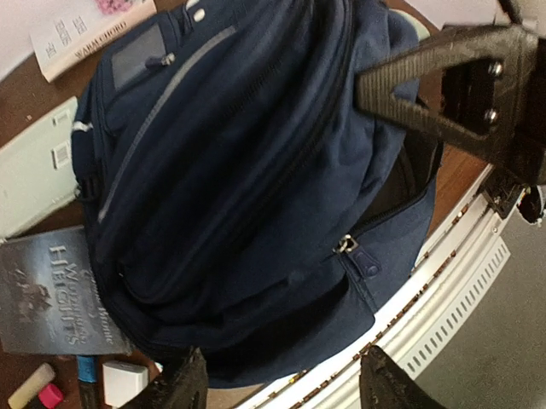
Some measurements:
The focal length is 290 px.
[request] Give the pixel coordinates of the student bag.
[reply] (247,196)
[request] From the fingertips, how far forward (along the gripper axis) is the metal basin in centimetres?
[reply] not in the image
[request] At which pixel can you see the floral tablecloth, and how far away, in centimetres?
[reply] not in the image
